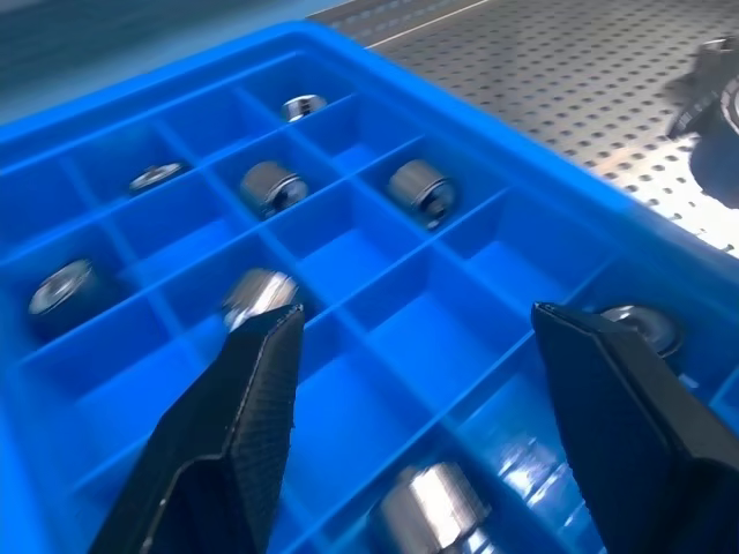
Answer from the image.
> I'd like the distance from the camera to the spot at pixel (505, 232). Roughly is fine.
That's 0.22 m.
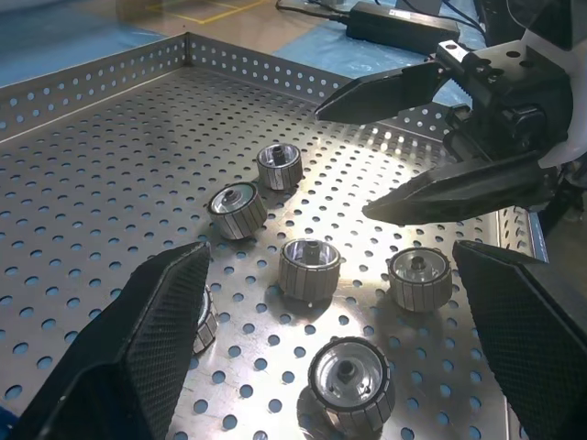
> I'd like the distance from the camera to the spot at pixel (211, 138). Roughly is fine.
That's 0.34 m.
